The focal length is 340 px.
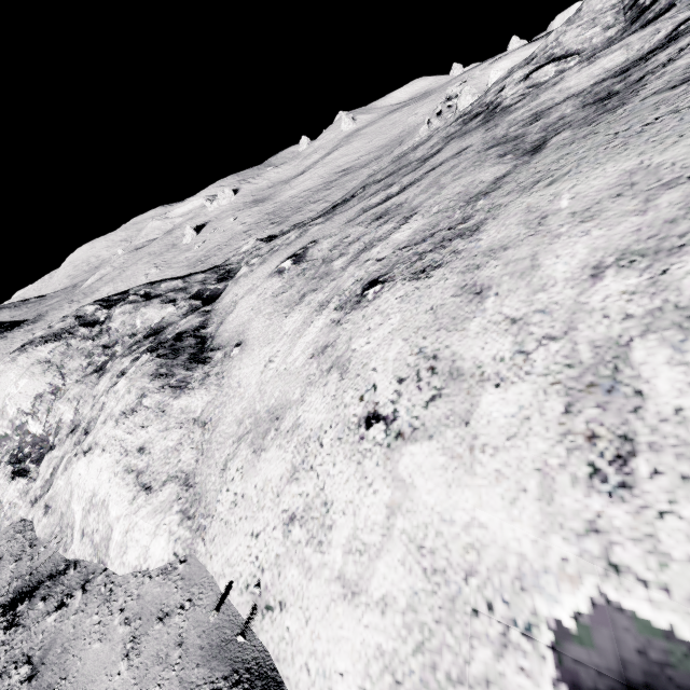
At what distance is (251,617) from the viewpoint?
206 centimetres

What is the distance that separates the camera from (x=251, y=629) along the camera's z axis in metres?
2.02

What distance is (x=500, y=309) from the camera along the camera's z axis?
1.95 m

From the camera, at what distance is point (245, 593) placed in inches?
85.2

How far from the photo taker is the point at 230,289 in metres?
6.27

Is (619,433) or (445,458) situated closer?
(619,433)

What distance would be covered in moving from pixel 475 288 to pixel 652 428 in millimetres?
1155

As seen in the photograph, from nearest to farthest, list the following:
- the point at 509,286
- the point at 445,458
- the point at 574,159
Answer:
the point at 445,458
the point at 509,286
the point at 574,159

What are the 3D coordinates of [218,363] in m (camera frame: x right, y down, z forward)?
(-1.55, 0.23, 4.22)

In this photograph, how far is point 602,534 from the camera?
1.20 metres

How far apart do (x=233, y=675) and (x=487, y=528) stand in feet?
5.44

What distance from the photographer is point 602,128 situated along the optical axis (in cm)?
250

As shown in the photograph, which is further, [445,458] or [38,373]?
[38,373]

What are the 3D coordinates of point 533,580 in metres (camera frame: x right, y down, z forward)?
(0.69, 0.87, 1.27)

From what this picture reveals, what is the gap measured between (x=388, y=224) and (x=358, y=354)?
1.92 meters

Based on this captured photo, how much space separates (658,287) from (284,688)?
259 centimetres

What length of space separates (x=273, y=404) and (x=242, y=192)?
7867 cm

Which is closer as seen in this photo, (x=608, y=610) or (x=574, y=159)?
(x=608, y=610)

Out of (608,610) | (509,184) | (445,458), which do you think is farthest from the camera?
(509,184)

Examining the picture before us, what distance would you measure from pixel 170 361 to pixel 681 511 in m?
5.02

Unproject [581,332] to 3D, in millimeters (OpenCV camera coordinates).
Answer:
(1094, -57, 1595)

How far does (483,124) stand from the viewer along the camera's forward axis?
18.2 feet

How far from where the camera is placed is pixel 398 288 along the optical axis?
2684 millimetres
